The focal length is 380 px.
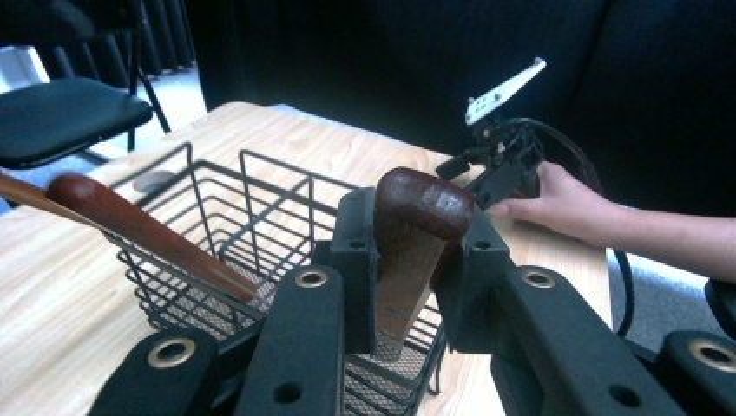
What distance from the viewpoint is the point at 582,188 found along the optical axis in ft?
1.299

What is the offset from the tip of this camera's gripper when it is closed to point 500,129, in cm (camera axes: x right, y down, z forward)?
(11.9, -8.5, 25.3)

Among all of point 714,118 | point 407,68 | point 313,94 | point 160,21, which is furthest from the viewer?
point 160,21

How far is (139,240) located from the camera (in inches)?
4.71

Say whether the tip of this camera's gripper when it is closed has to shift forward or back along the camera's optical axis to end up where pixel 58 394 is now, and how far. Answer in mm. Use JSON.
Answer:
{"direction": "forward", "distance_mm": 146}

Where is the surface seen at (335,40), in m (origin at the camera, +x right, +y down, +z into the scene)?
(-0.120, -0.621, 1.390)

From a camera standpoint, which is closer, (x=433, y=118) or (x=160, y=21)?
(x=433, y=118)

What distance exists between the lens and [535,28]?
1048mm

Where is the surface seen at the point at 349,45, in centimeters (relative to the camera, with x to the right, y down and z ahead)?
(-6.7, -59.5, 137.3)

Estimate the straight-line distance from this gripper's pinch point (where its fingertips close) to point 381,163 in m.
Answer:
0.418

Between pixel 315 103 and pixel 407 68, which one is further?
pixel 315 103

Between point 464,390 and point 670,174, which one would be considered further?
point 670,174

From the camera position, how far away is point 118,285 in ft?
1.102

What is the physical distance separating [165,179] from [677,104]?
119.9cm

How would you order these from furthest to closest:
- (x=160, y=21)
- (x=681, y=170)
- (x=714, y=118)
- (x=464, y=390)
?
(x=160, y=21) → (x=681, y=170) → (x=714, y=118) → (x=464, y=390)

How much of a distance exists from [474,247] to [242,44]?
1515 mm

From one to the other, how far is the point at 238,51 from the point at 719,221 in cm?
140.3

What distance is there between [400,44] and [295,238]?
1.069 m

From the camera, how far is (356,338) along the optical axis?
85 millimetres

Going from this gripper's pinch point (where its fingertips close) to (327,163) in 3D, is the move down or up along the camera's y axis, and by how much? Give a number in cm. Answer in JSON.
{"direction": "up", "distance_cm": 6.9}

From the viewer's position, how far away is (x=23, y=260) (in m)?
0.351

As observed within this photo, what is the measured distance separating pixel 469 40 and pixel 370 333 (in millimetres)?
1237

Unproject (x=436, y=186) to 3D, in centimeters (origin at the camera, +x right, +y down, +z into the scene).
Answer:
(1.4, -0.5, 7.9)

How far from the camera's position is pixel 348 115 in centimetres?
153.9

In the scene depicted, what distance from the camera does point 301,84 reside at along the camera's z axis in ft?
5.176

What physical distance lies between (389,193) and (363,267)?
0.054ft

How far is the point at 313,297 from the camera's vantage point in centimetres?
6.8
